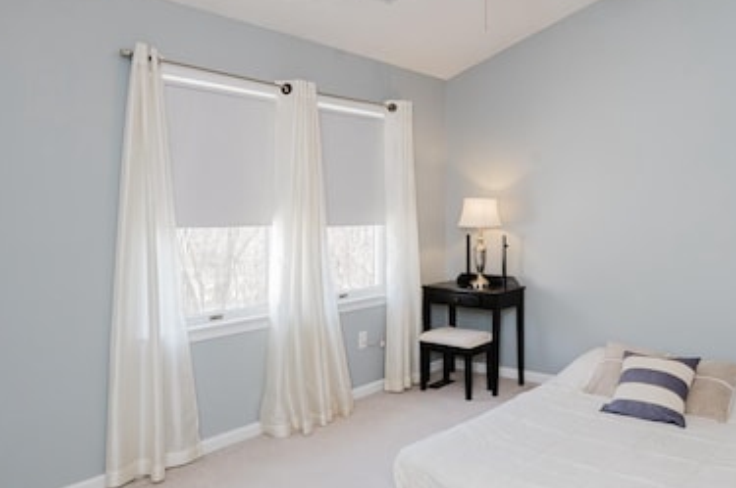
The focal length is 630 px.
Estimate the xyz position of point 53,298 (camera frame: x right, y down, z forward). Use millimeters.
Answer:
(-1429, 242, 3129)

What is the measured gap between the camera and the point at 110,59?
326cm

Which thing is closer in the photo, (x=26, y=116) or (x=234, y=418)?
(x=26, y=116)

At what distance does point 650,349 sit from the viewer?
4109 millimetres

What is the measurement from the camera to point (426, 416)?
164 inches

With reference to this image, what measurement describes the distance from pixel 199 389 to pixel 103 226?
1.06 m

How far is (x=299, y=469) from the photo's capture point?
11.3 ft

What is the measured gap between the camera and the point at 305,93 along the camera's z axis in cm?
400

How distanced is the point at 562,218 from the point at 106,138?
3031mm

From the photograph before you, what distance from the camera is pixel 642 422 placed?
3.14m

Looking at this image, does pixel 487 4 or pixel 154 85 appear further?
pixel 487 4

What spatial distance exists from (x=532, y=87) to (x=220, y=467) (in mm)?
3310

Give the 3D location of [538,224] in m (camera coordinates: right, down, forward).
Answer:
(1.32, -0.15, 4.67)

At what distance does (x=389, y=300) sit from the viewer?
185 inches

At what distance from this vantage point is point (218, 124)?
369cm

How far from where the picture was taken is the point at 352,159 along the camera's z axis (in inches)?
177

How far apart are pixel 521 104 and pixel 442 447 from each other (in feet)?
9.17

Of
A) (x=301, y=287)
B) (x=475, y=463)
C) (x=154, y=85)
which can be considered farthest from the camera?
(x=301, y=287)

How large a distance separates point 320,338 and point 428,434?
903 mm

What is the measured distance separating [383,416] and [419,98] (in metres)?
2.45

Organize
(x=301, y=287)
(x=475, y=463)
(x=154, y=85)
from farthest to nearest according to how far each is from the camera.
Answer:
(x=301, y=287) → (x=154, y=85) → (x=475, y=463)

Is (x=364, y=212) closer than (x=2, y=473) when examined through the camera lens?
No

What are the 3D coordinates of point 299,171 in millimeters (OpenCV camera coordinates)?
(-414, -462, 3976)
